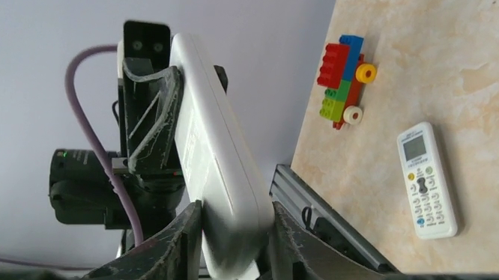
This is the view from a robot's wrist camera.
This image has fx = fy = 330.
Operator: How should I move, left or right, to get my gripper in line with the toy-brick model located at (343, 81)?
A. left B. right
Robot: B
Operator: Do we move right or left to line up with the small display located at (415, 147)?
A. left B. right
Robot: B
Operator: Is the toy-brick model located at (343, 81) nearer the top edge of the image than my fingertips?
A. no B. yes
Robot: B
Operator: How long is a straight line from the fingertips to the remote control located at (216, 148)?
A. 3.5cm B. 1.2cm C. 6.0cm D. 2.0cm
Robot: A
